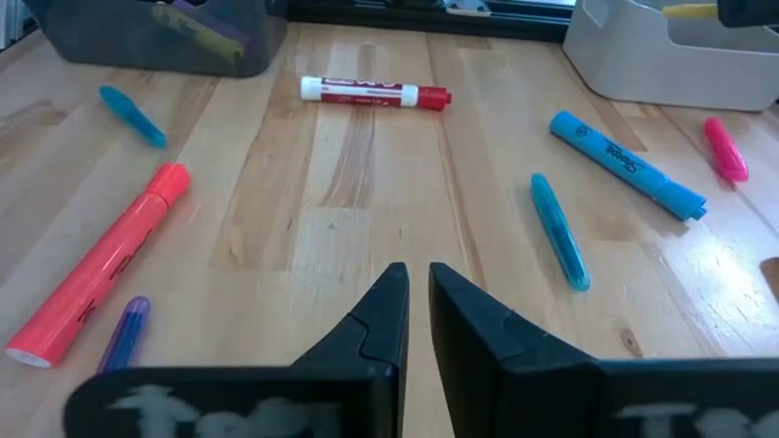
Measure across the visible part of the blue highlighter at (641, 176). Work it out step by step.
Actual size ~ 12.0 cm
Endpoints: (551, 120), (702, 215)
Apparent size = sqrt((702 - 551)**2 + (215 - 120)**2) = 178 px
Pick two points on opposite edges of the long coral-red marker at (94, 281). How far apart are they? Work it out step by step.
Actual size ~ 11.7 cm
Endpoints: (25, 362), (187, 174)
Apparent size = sqrt((187 - 25)**2 + (362 - 174)**2) = 248 px
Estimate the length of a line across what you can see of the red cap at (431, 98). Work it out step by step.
Actual size ~ 2.7 cm
Endpoints: (418, 97), (451, 100)
Apparent size = sqrt((451 - 418)**2 + (100 - 97)**2) = 33 px
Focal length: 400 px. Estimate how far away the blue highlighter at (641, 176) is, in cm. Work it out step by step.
Depth = focal length * actual size / apparent size = 400 * 12.0 / 178 = 27.0 cm
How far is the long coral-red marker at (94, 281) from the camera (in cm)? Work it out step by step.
Depth = focal length * actual size / apparent size = 400 * 11.7 / 248 = 18.9 cm
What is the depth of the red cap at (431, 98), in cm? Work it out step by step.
Depth = focal length * actual size / apparent size = 400 * 2.7 / 33 = 32.7 cm
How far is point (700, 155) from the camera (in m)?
0.319
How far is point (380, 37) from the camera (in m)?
0.425
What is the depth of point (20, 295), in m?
0.186
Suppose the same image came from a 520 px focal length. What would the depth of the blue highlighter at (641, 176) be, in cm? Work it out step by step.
Depth = focal length * actual size / apparent size = 520 * 12.0 / 178 = 35.1 cm
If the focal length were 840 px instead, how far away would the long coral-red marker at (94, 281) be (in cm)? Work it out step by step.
Depth = focal length * actual size / apparent size = 840 * 11.7 / 248 = 39.6 cm
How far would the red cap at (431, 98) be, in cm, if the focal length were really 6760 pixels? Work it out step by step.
Depth = focal length * actual size / apparent size = 6760 * 2.7 / 33 = 553.1 cm
